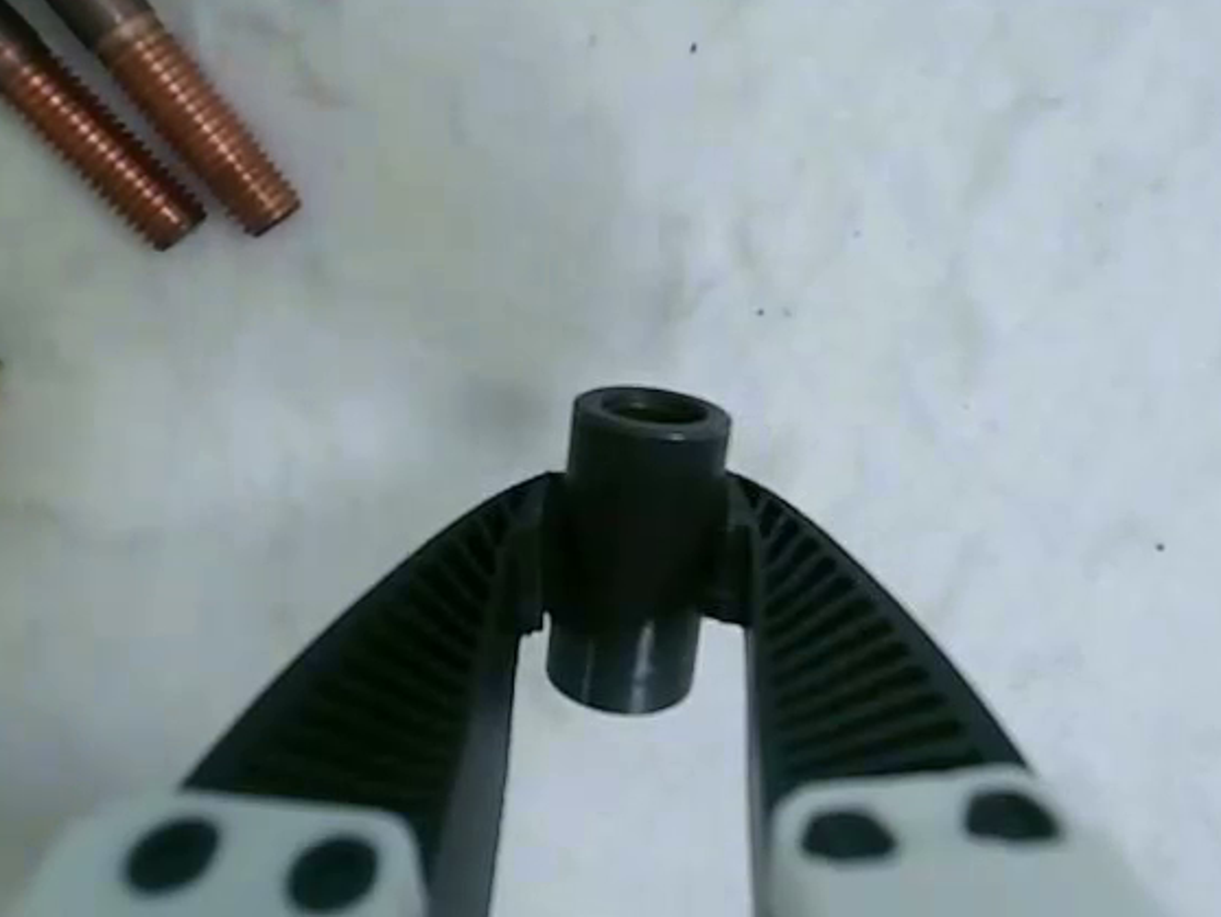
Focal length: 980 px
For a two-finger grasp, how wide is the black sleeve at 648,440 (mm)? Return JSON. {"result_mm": 21}
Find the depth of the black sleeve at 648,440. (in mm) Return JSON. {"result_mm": 116}
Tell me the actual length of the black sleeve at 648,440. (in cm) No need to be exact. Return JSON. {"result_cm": 4}
